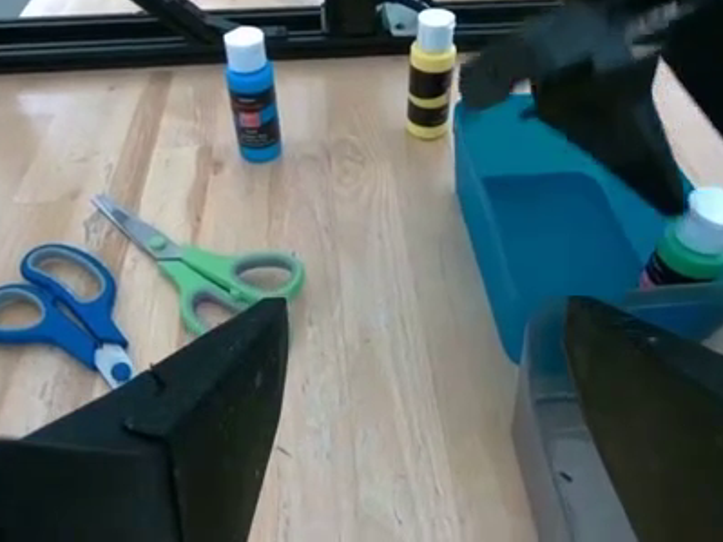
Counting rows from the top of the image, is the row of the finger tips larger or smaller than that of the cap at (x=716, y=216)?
larger
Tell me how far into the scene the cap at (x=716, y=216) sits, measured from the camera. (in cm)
27.6
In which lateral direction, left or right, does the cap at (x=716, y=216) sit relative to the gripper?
right
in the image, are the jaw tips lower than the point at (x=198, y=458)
no
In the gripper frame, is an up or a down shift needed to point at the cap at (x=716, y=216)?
down
